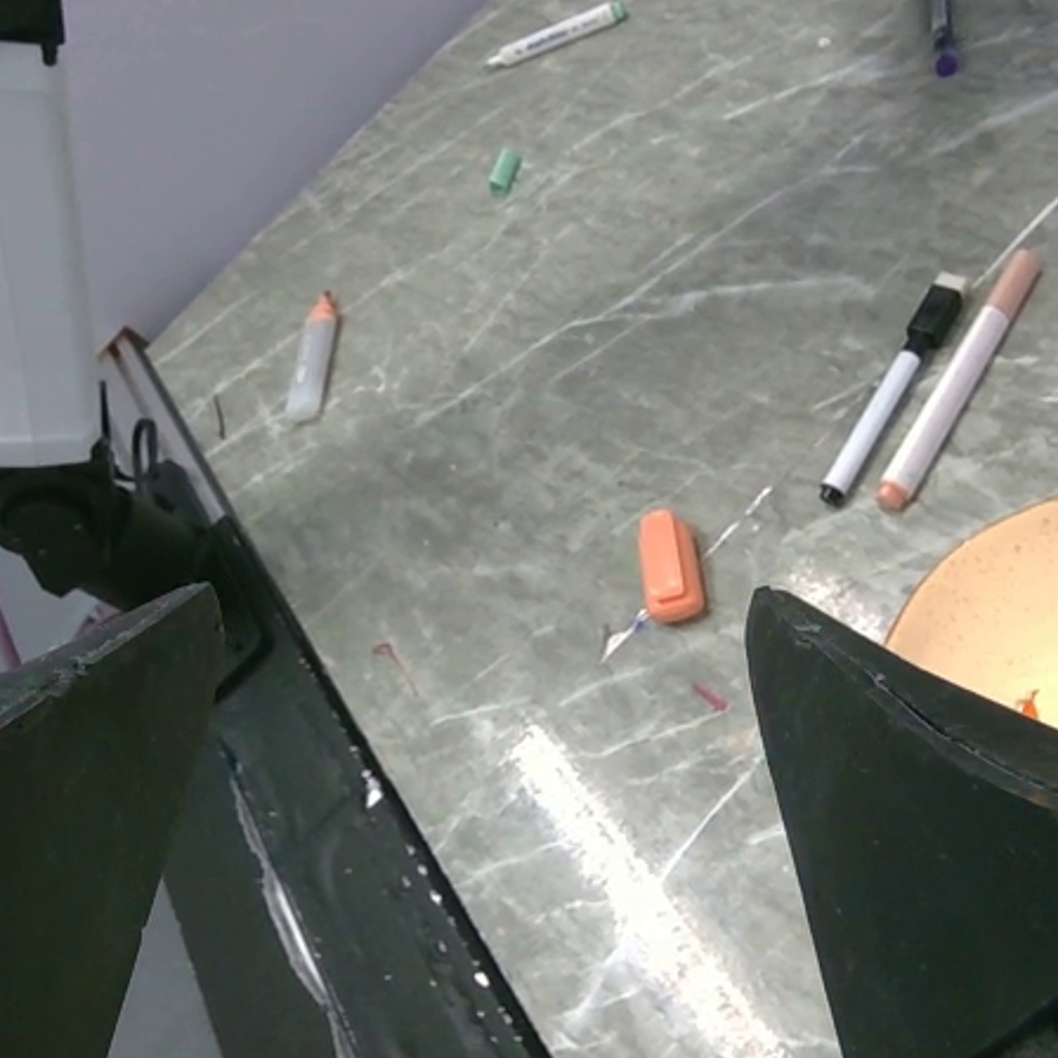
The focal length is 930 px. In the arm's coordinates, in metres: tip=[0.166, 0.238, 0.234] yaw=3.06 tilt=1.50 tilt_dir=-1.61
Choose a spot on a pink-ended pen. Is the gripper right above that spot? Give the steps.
Pink-ended pen: pixel (936, 419)
Where the gripper would land: (844, 885)
Error right in the image ≈ 0.070 m
Error up in the image ≈ 0.163 m
Image right, in the arm's axes = (cos(yaw), sin(yaw)) = (cos(3.06), sin(3.06)) = (-0.997, 0.082)
Image up, in the arm's axes = (-sin(yaw), cos(yaw)) = (-0.082, -0.997)
Move = error right × image right + error up × image up = 0.070 × (-0.997, 0.082) + 0.163 × (-0.082, -0.997) = (-0.083, -0.157) m
Goal = tip + move = (0.166, 0.238) + (-0.083, -0.157) = (0.083, 0.081) m
Length of the move = √((-0.083)² + (-0.157)²) = 0.178 m
Lined up (within 0.02 m)? 0.178 ≥ 0.02, so no
